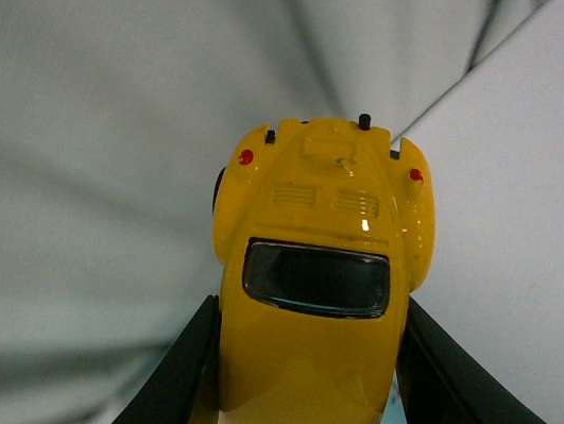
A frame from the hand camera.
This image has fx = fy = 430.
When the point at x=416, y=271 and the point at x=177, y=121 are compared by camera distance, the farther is the point at x=177, y=121.
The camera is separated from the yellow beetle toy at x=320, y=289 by 0.078 m.
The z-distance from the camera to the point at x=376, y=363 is 0.078 m.
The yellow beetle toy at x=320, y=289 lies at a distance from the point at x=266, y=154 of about 0.030 m.
